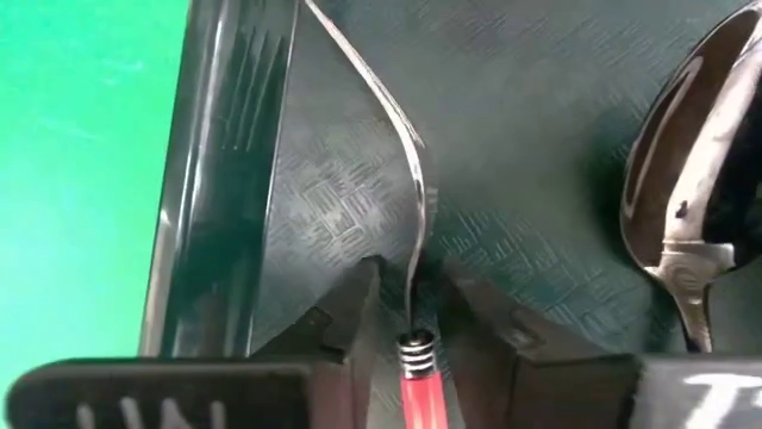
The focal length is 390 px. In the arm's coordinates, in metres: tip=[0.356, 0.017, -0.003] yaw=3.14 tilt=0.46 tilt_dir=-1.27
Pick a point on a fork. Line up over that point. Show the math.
Fork: at (418, 372)
Where the gripper would land: (417, 277)
Gap right in the picture ~ 0.001 m
Gap up in the picture ~ -0.025 m
Picture right, in the arm's axes = (cos(yaw), sin(yaw)) = (cos(3.14), sin(3.14)) = (-1.000, 0.002)
Picture up, in the arm's axes = (-sin(yaw), cos(yaw)) = (-0.002, -1.000)
Move = gap right * picture right + gap up * picture up = 0.001 * (-1.000, 0.002) + (-0.025) * (-0.002, -1.000) = (-0.001, 0.025) m
Target = tip + move = (0.356, 0.017) + (-0.001, 0.025) = (0.355, 0.042) m
Distance to move = sqrt((-0.001)**2 + 0.025**2) = 0.025 m
Lined up already (within 0.02 m)? 0.025 >= 0.02, so no
